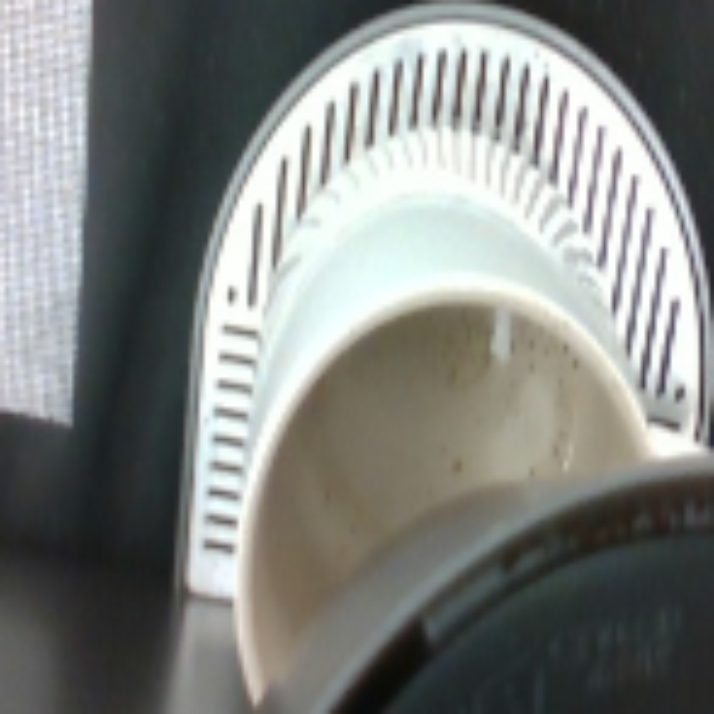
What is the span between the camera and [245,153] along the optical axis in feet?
1.089

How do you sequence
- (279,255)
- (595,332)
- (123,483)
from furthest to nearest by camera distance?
1. (123,483)
2. (279,255)
3. (595,332)

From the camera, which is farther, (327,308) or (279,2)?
(279,2)

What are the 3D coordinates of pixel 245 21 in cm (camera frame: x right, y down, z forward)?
(-3.2, -6.4, 34.4)

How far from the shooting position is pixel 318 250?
31.3 cm

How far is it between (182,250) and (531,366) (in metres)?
0.107

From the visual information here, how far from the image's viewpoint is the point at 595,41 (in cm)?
34.4

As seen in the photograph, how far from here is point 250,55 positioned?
346 millimetres

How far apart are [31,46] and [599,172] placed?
0.164 meters

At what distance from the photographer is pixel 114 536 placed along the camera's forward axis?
0.374m

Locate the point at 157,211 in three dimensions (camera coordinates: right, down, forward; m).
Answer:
(-0.059, -0.029, 0.356)

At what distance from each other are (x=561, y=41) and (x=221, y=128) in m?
0.100

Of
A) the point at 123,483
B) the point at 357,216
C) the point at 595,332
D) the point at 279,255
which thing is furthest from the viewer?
the point at 123,483

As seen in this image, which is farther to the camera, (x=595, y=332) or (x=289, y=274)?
(x=289, y=274)

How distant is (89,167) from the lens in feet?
1.164

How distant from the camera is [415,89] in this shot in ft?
1.057

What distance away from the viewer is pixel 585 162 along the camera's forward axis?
32.6 cm

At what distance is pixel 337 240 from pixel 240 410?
0.058m

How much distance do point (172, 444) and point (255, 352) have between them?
0.150 feet

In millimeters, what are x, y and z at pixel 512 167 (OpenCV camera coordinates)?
(42, -34, 318)

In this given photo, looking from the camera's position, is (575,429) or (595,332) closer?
(595,332)

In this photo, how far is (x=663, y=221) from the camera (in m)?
0.329

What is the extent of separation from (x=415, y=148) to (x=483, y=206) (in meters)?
0.027
